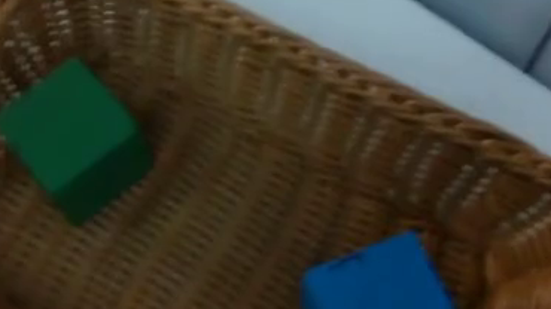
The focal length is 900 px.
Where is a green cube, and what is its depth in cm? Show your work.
Pixel: (73, 132)
Opposite edges: (35, 86), (118, 193)
Size in the image = √((118 - 35)² + (193 - 86)²) = 135 px
Physical size ≈ 6.4 cm
Distance = focal length · physical size / size in the image = 900 · 6.4 / 135 = 42.7 cm
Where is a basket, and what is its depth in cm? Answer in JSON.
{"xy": [298, 156], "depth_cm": 44.5}
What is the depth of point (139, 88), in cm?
46.3
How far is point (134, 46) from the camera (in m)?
0.459
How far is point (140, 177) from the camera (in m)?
0.445
